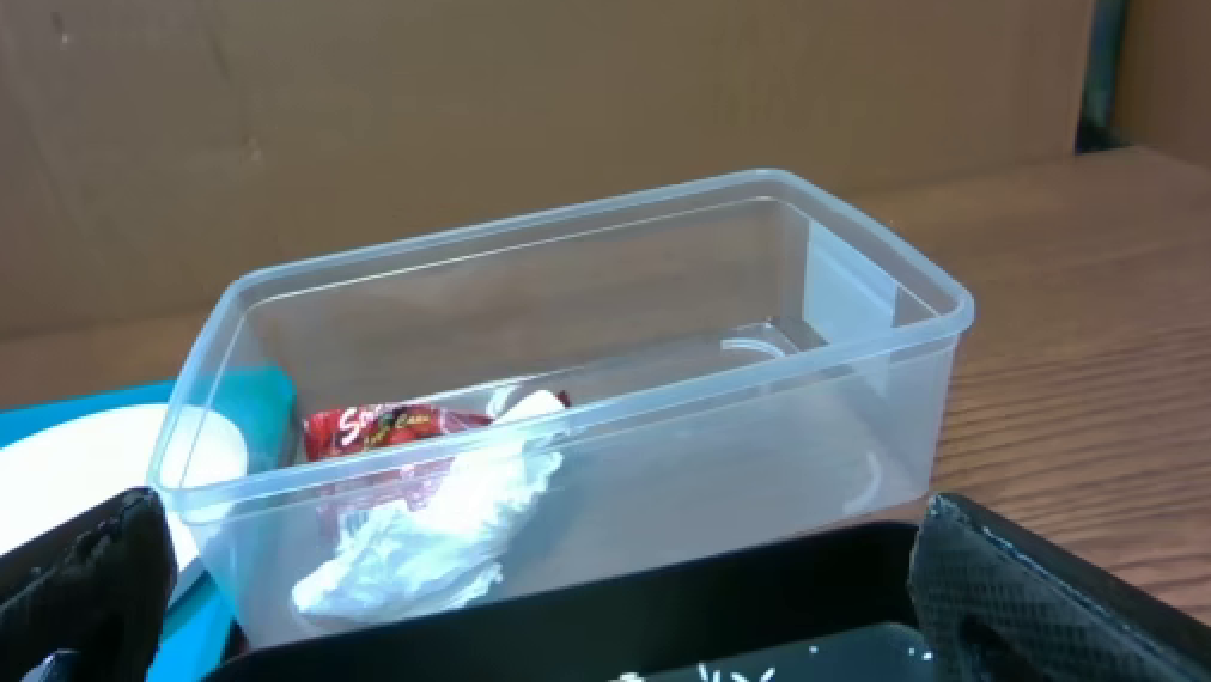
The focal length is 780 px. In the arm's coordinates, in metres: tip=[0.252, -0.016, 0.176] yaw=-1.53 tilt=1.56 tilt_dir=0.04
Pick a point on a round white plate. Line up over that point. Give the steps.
Round white plate: pixel (53, 475)
Spot straight below the gripper: below the picture
Error right in the picture ≈ -0.296 m
Error up in the picture ≈ 0.255 m
Picture right, in the arm's axes = (cos(yaw), sin(yaw)) = (cos(-1.53), sin(-1.53)) = (0.041, -0.999)
Picture up, in the arm's axes = (-sin(yaw), cos(yaw)) = (0.999, 0.041)
Move = error right * picture right + error up * picture up = -0.296 * (0.041, -0.999) + 0.255 * (0.999, 0.041) = (0.243, 0.306) m
Target = tip + move = (0.252, -0.016) + (0.243, 0.306) = (0.495, 0.290) m
Length of the move = sqrt(0.243^2 + 0.306^2) = 0.391 m
Already lined up (within 0.02 m)? 0.391 >= 0.02, so no
